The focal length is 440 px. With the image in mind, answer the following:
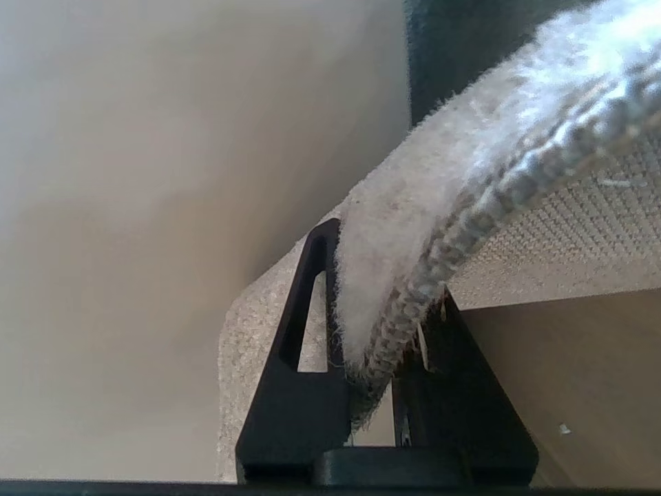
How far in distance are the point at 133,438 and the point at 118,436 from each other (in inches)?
0.46

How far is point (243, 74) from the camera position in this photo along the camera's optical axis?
0.18 meters

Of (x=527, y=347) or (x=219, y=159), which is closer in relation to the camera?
(x=219, y=159)

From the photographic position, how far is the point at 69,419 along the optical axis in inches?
9.91

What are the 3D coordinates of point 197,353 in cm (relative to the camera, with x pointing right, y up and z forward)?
(-8.2, -6.5, 27.2)

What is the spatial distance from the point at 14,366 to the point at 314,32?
0.21 metres

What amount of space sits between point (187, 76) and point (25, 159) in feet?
0.21

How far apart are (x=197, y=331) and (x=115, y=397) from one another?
2.51 inches

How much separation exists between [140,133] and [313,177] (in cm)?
8.8

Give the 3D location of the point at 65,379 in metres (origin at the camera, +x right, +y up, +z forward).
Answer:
(-0.141, -0.070, 0.231)

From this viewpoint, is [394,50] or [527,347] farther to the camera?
[527,347]

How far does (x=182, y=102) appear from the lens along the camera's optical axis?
0.17 m

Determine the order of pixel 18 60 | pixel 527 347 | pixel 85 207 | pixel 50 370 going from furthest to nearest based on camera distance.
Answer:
pixel 527 347 > pixel 50 370 > pixel 85 207 > pixel 18 60

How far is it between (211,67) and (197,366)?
18.6 centimetres

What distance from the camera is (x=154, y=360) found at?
10.08 inches

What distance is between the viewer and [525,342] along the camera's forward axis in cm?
55.3

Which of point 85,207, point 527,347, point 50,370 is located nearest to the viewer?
point 85,207

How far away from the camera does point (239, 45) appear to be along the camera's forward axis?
0.559 ft

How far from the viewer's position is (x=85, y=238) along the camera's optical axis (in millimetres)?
187

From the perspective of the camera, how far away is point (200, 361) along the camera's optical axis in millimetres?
278

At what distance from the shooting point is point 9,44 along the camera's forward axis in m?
0.14

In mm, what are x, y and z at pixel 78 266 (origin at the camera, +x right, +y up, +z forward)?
(-112, -8, 194)

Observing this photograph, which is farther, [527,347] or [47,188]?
[527,347]
